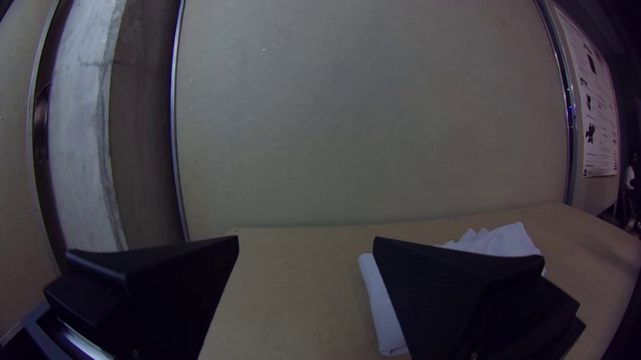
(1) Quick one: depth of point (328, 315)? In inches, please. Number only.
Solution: 9.6
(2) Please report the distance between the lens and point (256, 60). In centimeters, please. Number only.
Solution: 51.9
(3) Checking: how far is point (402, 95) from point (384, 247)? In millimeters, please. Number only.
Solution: 535
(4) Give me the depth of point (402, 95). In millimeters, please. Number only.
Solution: 519
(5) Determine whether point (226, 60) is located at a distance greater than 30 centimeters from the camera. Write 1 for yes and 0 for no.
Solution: 1
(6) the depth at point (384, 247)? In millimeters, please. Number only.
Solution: 95
